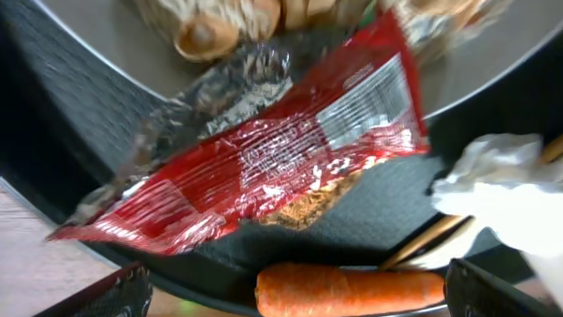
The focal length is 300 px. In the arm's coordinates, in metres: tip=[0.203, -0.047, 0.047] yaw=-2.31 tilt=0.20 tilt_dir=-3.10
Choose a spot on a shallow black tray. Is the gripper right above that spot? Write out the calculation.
Shallow black tray: at (543, 96)
Where the gripper would land: (280, 170)
Error right in the image ≈ 0.125 m
Error up in the image ≈ 0.032 m
Image right, in the arm's axes = (cos(yaw), sin(yaw)) = (cos(-2.31), sin(-2.31)) = (-0.674, -0.739)
Image up, in the arm's axes = (-sin(yaw), cos(yaw)) = (0.739, -0.674)
Move = error right × image right + error up × image up = 0.125 × (-0.674, -0.739) + 0.032 × (0.739, -0.674) = (-0.061, -0.114) m
Target = tip + move = (0.203, -0.047) + (-0.061, -0.114) = (0.142, -0.161) m
Length of the move = √((-0.061)² + (-0.114)²) = 0.129 m
Lined up (within 0.02 m)? 0.129 ≥ 0.02, so no
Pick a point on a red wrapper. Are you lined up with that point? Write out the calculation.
Red wrapper: at (343, 124)
Where the gripper would land: (280, 170)
Error right in the image ≈ 0.015 m
Error up in the image ≈ 0.044 m
Image right, in the arm's axes = (cos(yaw), sin(yaw)) = (cos(-2.31), sin(-2.31)) = (-0.674, -0.739)
Image up, in the arm's axes = (-sin(yaw), cos(yaw)) = (0.739, -0.674)
Move = error right × image right + error up × image up = 0.015 × (-0.674, -0.739) + 0.044 × (0.739, -0.674) = (0.022, -0.041) m
Target = tip + move = (0.203, -0.047) + (0.022, -0.041) = (0.225, -0.088) m
Length of the move = √(0.022² + (-0.041)²) = 0.047 m
Lined up (within 0.02 m)? 0.047 ≥ 0.02, so no
